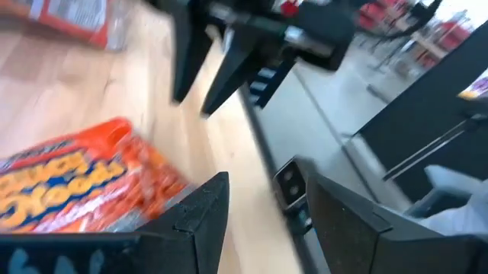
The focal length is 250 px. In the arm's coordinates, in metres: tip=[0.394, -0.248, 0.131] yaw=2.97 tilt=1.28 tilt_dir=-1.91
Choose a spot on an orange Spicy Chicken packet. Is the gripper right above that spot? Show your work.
Orange Spicy Chicken packet: pixel (92, 182)
Where the gripper would land: below the image
Offset right in the image ≈ -0.079 m
Offset up in the image ≈ 0.036 m
Image right, in the arm's axes = (cos(yaw), sin(yaw)) = (cos(2.97), sin(2.97)) = (-0.985, 0.171)
Image up, in the arm's axes = (-sin(yaw), cos(yaw)) = (-0.171, -0.985)
Move = offset right × image right + offset up × image up = -0.079 × (-0.985, 0.171) + 0.036 × (-0.171, -0.985) = (0.072, -0.049) m
New position = tip + move = (0.394, -0.248) + (0.072, -0.049) = (0.466, -0.297) m
Length of the move = √(0.072² + (-0.049)²) = 0.087 m
Lined up (within 0.02 m)? 0.087 ≥ 0.02, so no
